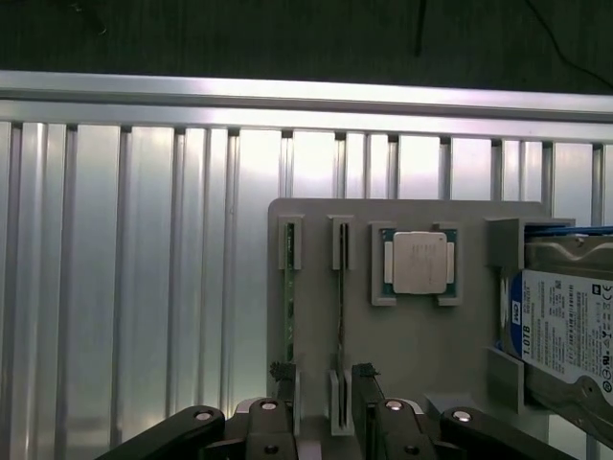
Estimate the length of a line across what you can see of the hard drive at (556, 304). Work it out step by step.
True size ≈ 10.0 cm
Edges: (556, 236), (556, 412)
Size in the image = 412 - 236 = 176 px
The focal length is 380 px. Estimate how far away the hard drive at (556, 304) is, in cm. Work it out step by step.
Distance from the camera = focal length × true size / size in the image = 380 × 10.0 / 176 = 21.6 cm
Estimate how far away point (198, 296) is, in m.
0.277
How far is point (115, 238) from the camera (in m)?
0.275
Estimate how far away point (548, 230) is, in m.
0.234
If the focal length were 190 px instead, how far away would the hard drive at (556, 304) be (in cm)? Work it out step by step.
Distance from the camera = focal length × true size / size in the image = 190 × 10.0 / 176 = 10.8 cm
